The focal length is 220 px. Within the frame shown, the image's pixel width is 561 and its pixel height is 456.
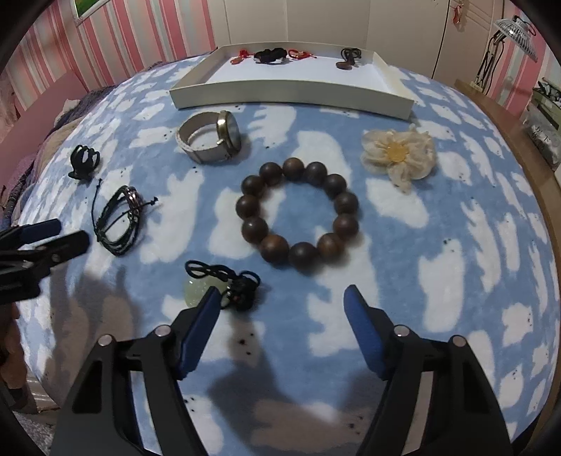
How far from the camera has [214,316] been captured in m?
0.10

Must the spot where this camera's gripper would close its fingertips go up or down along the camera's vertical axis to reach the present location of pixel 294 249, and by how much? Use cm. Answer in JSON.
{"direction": "up", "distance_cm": 2.5}

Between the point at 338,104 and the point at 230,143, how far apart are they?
0.480ft

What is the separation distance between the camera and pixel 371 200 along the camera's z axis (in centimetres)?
16.5

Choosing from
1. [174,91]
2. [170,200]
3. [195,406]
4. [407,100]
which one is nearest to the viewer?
[195,406]

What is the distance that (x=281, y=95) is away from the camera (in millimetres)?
226

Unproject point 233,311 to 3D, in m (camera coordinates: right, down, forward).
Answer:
(-0.030, 0.051, 0.129)

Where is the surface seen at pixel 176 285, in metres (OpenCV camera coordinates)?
(-0.074, 0.038, 0.137)

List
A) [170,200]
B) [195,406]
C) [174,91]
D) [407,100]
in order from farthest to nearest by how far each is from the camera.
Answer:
[174,91] → [407,100] → [170,200] → [195,406]

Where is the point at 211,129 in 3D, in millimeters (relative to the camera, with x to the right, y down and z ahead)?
(-78, -113, 216)

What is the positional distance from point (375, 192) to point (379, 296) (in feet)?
0.28

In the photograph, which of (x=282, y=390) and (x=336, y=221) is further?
(x=336, y=221)

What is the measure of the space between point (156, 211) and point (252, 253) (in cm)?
9.7

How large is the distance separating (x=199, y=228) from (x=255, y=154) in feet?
0.29

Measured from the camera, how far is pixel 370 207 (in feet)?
0.53

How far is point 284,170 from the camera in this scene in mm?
169

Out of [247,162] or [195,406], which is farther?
[247,162]

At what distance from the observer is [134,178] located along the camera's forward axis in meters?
0.19

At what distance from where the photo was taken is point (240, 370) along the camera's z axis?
0.363 ft

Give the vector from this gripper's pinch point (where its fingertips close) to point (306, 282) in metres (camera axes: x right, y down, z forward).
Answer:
(0.015, -0.003, 0.008)

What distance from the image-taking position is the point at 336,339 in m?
0.12

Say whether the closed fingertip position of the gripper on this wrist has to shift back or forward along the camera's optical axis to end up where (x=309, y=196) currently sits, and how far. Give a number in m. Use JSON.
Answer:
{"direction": "forward", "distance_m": 0.038}

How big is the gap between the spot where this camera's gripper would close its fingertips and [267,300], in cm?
1.3

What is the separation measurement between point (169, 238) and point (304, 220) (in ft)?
0.35

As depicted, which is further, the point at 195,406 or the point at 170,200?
the point at 170,200

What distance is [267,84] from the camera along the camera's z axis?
0.693 feet

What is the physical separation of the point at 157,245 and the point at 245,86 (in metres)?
0.20
